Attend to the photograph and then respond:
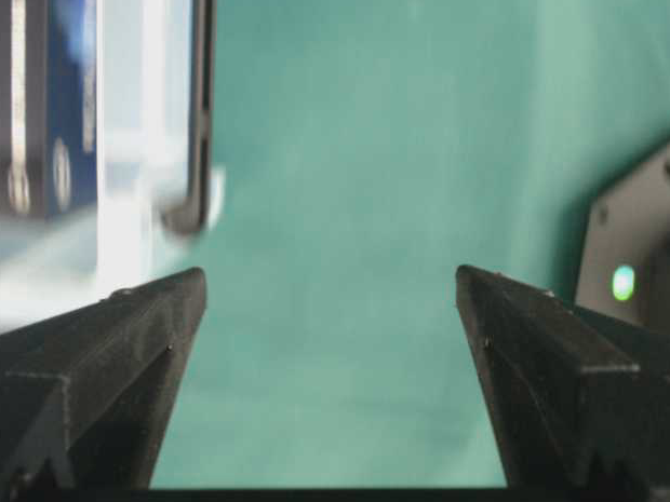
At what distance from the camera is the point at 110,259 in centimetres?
23.4

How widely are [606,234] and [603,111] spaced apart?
0.216 ft

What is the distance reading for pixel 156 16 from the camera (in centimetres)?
21.9

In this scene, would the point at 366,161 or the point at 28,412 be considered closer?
the point at 28,412

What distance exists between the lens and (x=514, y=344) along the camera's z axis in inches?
4.85

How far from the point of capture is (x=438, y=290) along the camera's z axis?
397mm

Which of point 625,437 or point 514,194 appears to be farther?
point 514,194

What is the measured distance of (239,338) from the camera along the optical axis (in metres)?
0.41

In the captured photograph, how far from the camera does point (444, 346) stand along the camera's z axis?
1.323 feet

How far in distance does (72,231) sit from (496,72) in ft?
0.74

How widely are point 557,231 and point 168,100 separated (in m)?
0.24

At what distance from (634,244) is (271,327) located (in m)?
0.20

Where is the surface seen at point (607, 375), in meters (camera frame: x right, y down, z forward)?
(0.035, 0.016, 0.091)

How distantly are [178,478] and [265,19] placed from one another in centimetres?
27.3

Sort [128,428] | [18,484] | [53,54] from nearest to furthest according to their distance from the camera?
[18,484] < [128,428] < [53,54]

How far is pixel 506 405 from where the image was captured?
0.13 meters

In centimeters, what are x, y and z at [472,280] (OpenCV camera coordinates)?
(2.9, 0.6, 14.6)

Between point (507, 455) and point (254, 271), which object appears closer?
point (507, 455)

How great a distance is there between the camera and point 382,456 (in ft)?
1.38

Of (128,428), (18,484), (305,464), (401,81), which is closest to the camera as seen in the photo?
(18,484)

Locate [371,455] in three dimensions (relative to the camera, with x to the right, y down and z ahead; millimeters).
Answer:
(22, 122, 420)

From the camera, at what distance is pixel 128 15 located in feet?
0.71

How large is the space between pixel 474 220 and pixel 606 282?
2.98 inches
